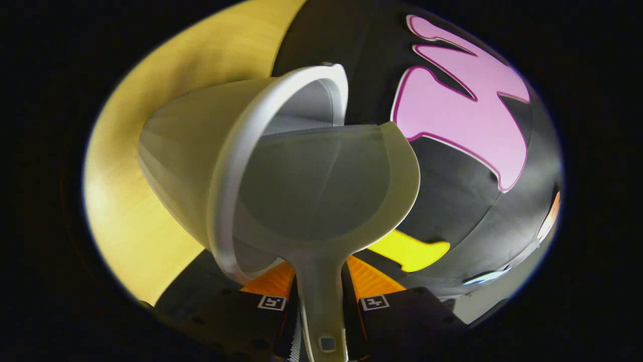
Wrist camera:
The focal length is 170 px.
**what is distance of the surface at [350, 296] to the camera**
roughly 7.8 cm

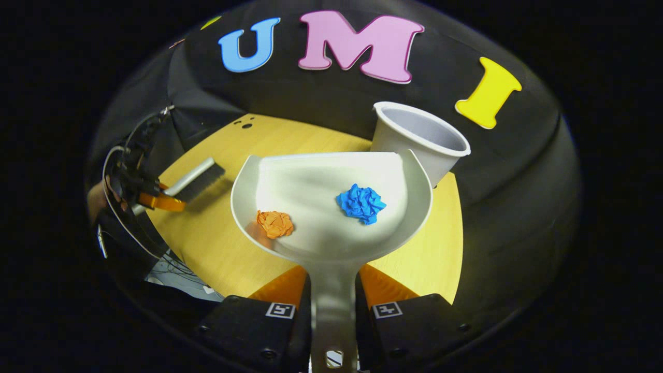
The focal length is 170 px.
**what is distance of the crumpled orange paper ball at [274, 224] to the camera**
roughly 15.6 cm

